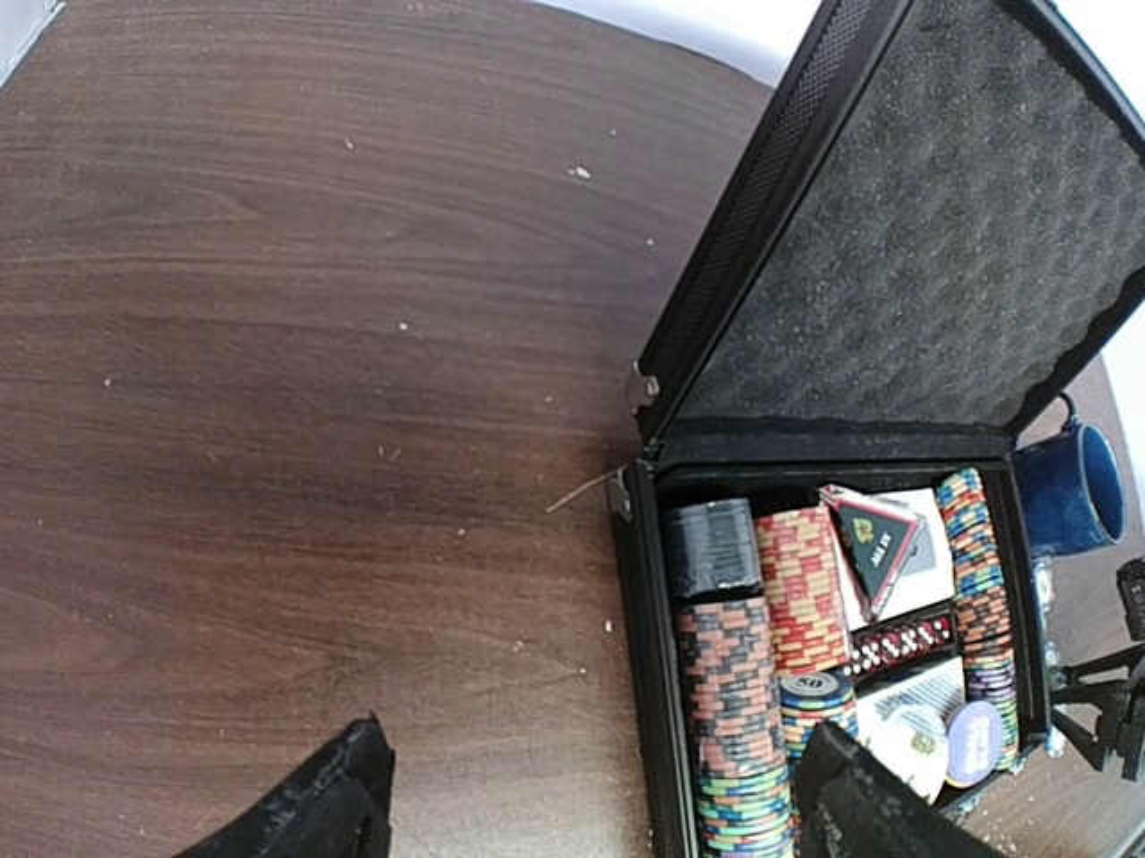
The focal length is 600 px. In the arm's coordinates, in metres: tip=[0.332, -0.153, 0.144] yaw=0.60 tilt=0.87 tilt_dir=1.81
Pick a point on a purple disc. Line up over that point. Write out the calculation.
Purple disc: pixel (975, 731)
Spot straight below the gripper: (457, 704)
Gap right in the image ≈ 0.262 m
Gap up in the image ≈ -0.034 m
Image right, in the arm's axes = (cos(yaw), sin(yaw)) = (cos(0.60), sin(0.60)) = (0.825, 0.565)
Image up, in the arm's axes = (-sin(yaw), cos(yaw)) = (-0.565, 0.825)
Move = gap right × image right + gap up × image up = 0.262 × (0.825, 0.565) + (-0.034) × (-0.565, 0.825) = (0.235, 0.120) m
New position = tip + move = (0.332, -0.153) + (0.235, 0.120) = (0.567, -0.033) m
Length of the move = √(0.235² + 0.120²) = 0.264 m
Lined up already (within 0.02 m)? 0.264 ≥ 0.02, so no
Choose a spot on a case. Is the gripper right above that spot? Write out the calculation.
Case: pixel (920, 254)
Spot straight below the gripper: (457, 704)
Gap right in the image ≈ 0.134 m
Gap up in the image ≈ 0.158 m
Image right, in the arm's axes = (cos(yaw), sin(yaw)) = (cos(0.60), sin(0.60)) = (0.825, 0.565)
Image up, in the arm's axes = (-sin(yaw), cos(yaw)) = (-0.565, 0.825)
Move = gap right × image right + gap up × image up = 0.134 × (0.825, 0.565) + 0.158 × (-0.565, 0.825) = (0.021, 0.206) m
New position = tip + move = (0.332, -0.153) + (0.021, 0.206) = (0.353, 0.053) m
Length of the move = √(0.021² + 0.206²) = 0.207 m
Lined up (within 0.02 m)? 0.207 ≥ 0.02, so no
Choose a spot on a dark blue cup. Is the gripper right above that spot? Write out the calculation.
Dark blue cup: pixel (1070, 487)
Spot straight below the gripper: (457, 704)
Gap right in the image ≈ 0.357 m
Gap up in the image ≈ 0.105 m
Image right, in the arm's axes = (cos(yaw), sin(yaw)) = (cos(0.60), sin(0.60)) = (0.825, 0.565)
Image up, in the arm's axes = (-sin(yaw), cos(yaw)) = (-0.565, 0.825)
Move = gap right × image right + gap up × image up = 0.357 × (0.825, 0.565) + 0.105 × (-0.565, 0.825) = (0.235, 0.288) m
New position = tip + move = (0.332, -0.153) + (0.235, 0.288) = (0.567, 0.135) m
Length of the move = √(0.235² + 0.288²) = 0.372 m
Lined up (within 0.02 m)? 0.372 ≥ 0.02, so no
